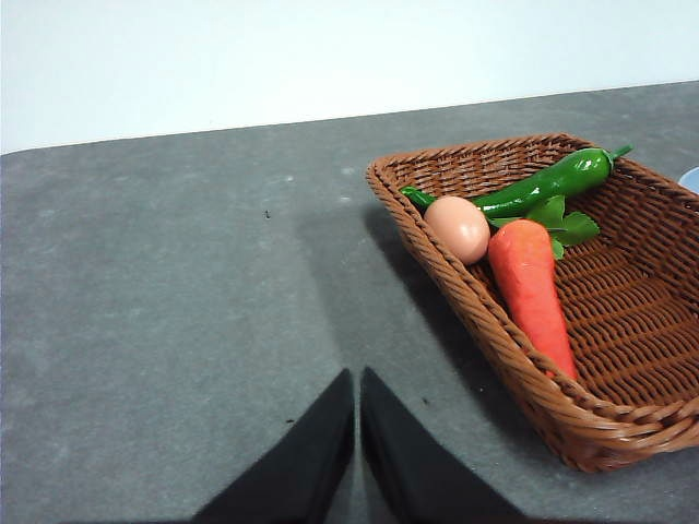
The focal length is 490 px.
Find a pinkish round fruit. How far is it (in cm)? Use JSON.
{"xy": [457, 227], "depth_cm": 34.1}
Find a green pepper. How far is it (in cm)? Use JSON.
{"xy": [552, 183], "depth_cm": 38.6}
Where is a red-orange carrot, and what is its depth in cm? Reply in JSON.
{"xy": [532, 287], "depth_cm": 28.5}
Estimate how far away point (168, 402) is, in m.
0.28
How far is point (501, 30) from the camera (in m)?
0.69
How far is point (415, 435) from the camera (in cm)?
8.8
